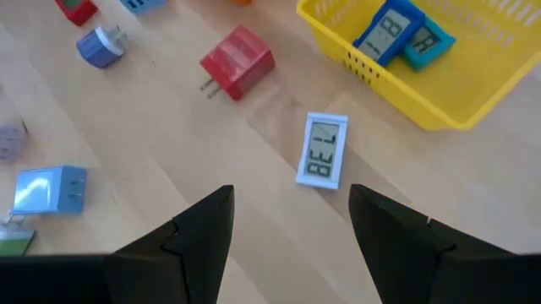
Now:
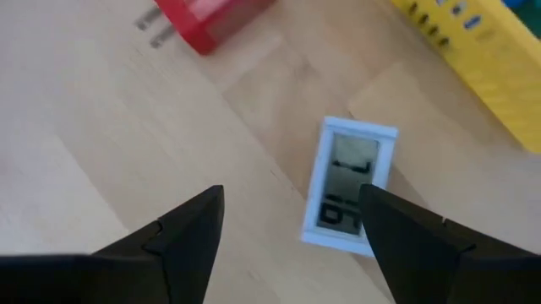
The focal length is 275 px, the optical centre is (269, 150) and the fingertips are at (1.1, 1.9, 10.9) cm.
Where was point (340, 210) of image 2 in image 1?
[318, 166]
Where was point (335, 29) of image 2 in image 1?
[308, 80]
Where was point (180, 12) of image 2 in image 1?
[223, 79]
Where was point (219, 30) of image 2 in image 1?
[244, 86]
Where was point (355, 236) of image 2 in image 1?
[327, 179]
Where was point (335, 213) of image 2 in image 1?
[315, 167]
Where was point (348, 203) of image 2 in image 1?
[323, 161]
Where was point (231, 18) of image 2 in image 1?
[249, 78]
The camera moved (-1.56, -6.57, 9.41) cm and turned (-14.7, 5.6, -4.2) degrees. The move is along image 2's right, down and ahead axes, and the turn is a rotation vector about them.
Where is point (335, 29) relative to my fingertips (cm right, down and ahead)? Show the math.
Same point in image 1: (308, 80)
Lens distortion: small
Without the rotation = (308, 80) rotated by (14.7, -5.6, 4.2) degrees = (292, 1)
Shift in x = 292 − 335 = -43 px
Pixels from centre = 292 − 269 = 23 px
Depth = (focal length × move right − pixels from centre × move ahead) ÷ shift = (275 × (-1.56) − 23 × 9.41) ÷ (-43) = (-429 − 216.43) ÷ (-43) = -645.43 ÷ (-43) = 15.0 cm
Right of the camera = (x − centre x) × depth ÷ focal length = (335 − 269) × 15.0 ÷ 275 = 3.6 cm
Down from the camera = (y − centre y) × depth ÷ focal length = (29 − 150) × 15.0 ÷ 275 = -6.6 cm
From the fingertips = (right, down, depth) − fingertips = (3.6, -6.6, 15.0) − (1.1, 1.9, 10.9) = (2.5, -8.5, 4.1) cm
Between the fingers? no
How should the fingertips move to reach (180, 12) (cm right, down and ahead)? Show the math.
Same point in image 1: (223, 79)
Lens distortion: small
Without the rotation = (223, 79) rotated by (14.7, -5.6, 4.2) degrees = (197, -11)
Shift in y = -11 − 12 = -23 px
Pixels from centre = -11 − 150 = -161 px
Depth = (focal length × move down − pixels from centre × move ahead) ÷ shift = (275 × (-6.57) − (-161) × 9.41) ÷ (-23) = (-1806.75 − (-1515.01)) ÷ (-23) = -291.74 ÷ (-23) = 12.7 cm
Right of the camera = (x − centre x) × depth ÷ focal length = (180 − 269) × 12.7 ÷ 275 = -4.1 cm
Down from the camera = (y − centre y) × depth ÷ focal length = (12 − 150) × 12.7 ÷ 275 = -6.4 cm
From the fingertips = (right, down, depth) − fingertips = (-4.1, -6.4, 12.7) − (1.1, 1.9, 10.9) = (-5.2, -8.3, 1.8) cm
Between the fingers? no
